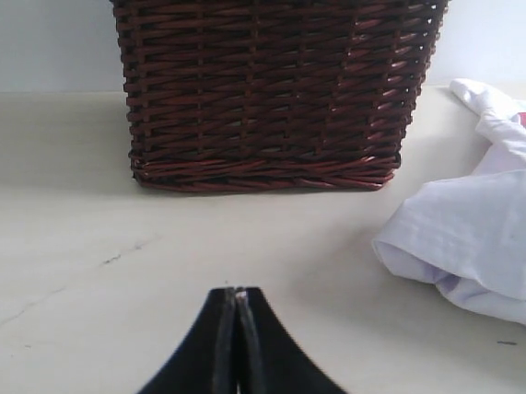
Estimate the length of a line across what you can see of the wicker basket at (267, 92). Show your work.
True span ≈ 27.5 cm
Opposite edges: (126, 96), (418, 96)
Span in pixels = 418 - 126 = 292 px
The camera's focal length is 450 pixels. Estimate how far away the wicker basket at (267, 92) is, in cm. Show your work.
Distance = focal length · true span / span in pixels = 450 · 27.5 / 292 = 42.4 cm
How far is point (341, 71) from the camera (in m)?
0.398
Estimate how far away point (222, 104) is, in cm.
40.3
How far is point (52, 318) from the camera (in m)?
0.322
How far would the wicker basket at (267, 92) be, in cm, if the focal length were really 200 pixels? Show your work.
Distance = focal length · true span / span in pixels = 200 · 27.5 / 292 = 18.8 cm
